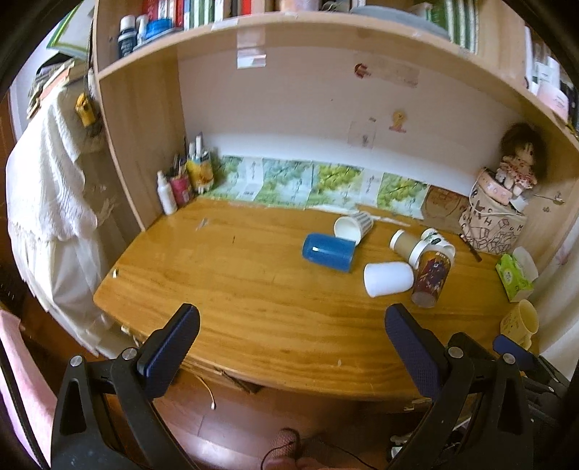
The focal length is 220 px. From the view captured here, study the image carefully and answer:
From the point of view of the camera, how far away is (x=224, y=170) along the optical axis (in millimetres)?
703

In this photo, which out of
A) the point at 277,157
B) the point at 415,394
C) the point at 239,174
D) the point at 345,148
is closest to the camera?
the point at 415,394

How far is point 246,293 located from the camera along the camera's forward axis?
0.418 metres

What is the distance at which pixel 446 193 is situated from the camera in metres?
0.564

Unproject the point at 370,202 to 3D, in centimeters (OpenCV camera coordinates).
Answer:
(24.8, -12.1, 65.0)

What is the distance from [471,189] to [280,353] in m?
0.714

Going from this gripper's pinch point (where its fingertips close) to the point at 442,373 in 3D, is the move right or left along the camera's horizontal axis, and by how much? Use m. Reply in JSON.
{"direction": "right", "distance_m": 0.054}

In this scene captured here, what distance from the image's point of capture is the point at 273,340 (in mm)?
350

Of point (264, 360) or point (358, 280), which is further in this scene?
point (358, 280)

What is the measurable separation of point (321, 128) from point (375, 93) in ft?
0.597

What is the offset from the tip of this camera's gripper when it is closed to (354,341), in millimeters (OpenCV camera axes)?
(112, 138, 217)

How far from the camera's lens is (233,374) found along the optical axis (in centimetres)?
31.4

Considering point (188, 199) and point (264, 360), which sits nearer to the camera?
point (264, 360)

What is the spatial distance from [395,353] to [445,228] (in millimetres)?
462

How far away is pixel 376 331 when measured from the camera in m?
0.358

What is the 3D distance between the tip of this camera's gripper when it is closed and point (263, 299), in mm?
293

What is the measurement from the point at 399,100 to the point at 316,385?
2.130ft

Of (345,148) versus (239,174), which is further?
(239,174)

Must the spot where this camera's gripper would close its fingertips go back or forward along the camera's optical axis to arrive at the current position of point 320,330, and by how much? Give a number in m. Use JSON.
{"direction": "forward", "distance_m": 0.233}

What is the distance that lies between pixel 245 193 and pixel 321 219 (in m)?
0.256

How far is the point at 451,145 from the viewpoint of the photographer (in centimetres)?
46.2

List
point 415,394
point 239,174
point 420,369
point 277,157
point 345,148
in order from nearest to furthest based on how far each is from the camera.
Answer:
point 420,369
point 415,394
point 345,148
point 277,157
point 239,174

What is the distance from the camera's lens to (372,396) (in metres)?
0.274

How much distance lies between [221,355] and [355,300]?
10.47 inches

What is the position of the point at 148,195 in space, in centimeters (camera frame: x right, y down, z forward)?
(-40.1, -13.3, 53.3)

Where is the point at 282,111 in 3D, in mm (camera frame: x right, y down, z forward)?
(-21, -356, 536)

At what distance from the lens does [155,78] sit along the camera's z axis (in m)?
0.400
